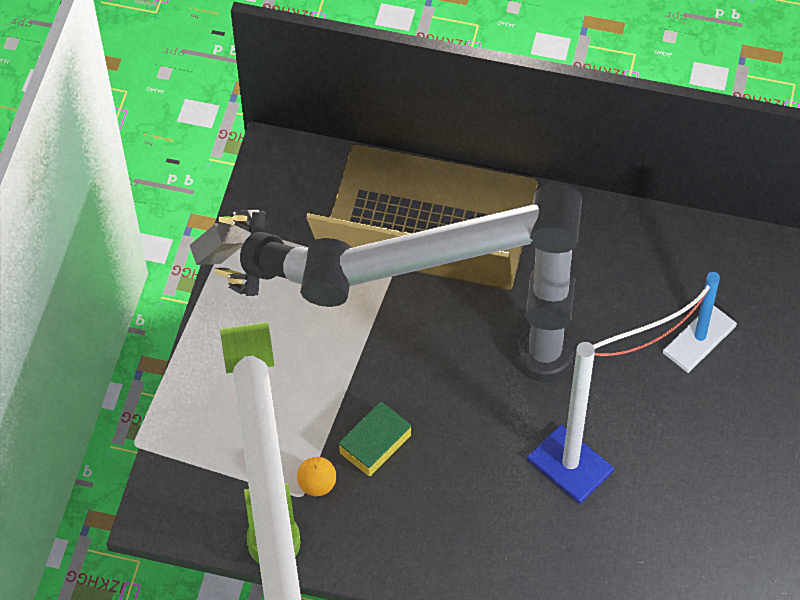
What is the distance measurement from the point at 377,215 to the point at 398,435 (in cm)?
43.7

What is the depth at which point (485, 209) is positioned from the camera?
3.792 m

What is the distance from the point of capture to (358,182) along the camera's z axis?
3.822m

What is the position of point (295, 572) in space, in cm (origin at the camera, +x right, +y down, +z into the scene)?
(-14.2, 37.0, 299.2)

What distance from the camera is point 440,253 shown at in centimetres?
327.0

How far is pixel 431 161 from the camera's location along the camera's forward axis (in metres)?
3.844

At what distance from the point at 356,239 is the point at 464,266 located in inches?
7.24

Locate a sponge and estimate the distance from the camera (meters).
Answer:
[375,438], 3.543 meters

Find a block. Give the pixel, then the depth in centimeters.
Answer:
(217, 244), 344.5 centimeters

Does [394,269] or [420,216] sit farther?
[420,216]

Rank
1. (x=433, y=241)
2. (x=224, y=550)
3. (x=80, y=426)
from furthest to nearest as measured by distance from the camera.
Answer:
(x=80, y=426) → (x=224, y=550) → (x=433, y=241)

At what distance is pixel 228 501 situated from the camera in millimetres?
3527

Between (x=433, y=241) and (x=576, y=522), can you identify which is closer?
(x=433, y=241)

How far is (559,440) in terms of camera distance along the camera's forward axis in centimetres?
356.2

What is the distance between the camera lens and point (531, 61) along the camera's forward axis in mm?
3583

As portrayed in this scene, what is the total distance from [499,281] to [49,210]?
2.534 ft

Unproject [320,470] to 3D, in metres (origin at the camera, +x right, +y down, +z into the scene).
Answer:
(-0.126, 0.270, 3.489)

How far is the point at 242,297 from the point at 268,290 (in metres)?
0.046

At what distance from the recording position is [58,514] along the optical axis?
4196mm
